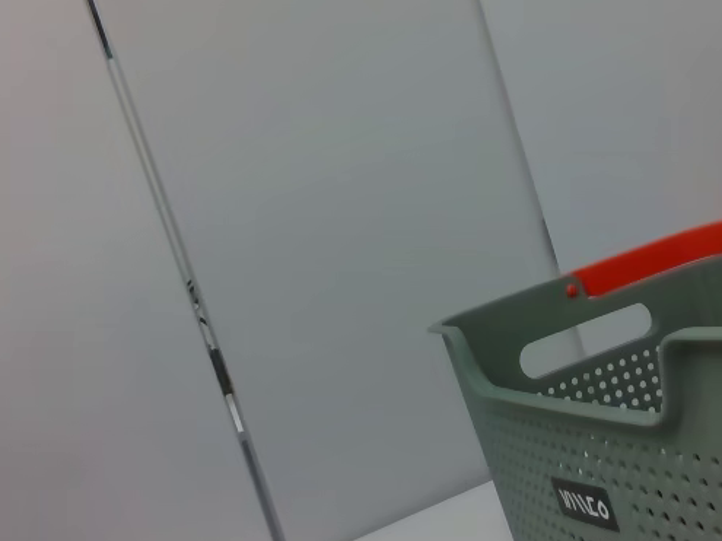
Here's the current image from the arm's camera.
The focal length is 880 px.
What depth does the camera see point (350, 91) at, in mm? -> The camera is 866 millimetres from point (350, 91).
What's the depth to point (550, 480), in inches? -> Around 18.8 inches.
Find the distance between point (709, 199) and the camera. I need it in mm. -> Estimated at 689 millimetres.
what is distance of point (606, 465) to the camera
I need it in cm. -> 41.2 centimetres, roughly.
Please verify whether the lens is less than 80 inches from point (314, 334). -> Yes
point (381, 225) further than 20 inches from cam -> Yes
